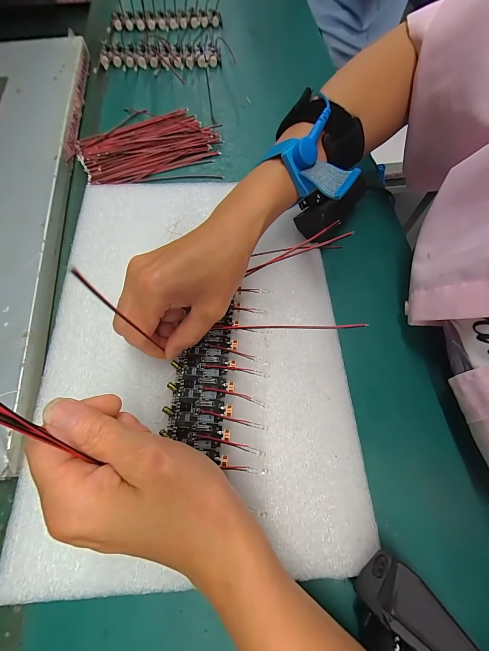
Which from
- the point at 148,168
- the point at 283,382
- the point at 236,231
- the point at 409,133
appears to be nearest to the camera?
the point at 236,231

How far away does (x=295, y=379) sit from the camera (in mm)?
207

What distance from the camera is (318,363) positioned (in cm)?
21.2

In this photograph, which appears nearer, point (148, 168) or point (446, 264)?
point (446, 264)

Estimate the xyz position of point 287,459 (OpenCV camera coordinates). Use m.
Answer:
(0.028, 0.087, 0.186)

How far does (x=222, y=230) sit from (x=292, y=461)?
0.155m

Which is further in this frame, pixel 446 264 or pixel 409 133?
pixel 409 133

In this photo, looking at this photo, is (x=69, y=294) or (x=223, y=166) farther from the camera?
(x=223, y=166)

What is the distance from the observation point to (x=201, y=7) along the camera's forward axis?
45.2 cm

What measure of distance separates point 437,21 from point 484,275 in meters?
0.165

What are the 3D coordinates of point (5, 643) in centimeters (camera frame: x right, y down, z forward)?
(-13.1, 17.5, 15.7)

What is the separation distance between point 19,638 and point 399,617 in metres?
0.202

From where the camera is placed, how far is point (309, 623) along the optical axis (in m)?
0.120

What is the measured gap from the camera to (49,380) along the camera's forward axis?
20.5cm

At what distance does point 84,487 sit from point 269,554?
0.084 m

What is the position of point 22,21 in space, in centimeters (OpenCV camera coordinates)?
(-37.2, -51.0, 48.0)

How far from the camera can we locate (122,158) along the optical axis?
305 millimetres

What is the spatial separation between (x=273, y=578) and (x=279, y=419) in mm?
87

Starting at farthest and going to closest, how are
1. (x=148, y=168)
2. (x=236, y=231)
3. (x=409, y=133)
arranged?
(x=148, y=168), (x=409, y=133), (x=236, y=231)

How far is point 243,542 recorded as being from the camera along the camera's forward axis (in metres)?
0.120

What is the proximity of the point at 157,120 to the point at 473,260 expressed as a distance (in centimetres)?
35.2

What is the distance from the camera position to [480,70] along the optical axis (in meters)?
0.173

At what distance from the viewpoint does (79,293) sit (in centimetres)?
23.4
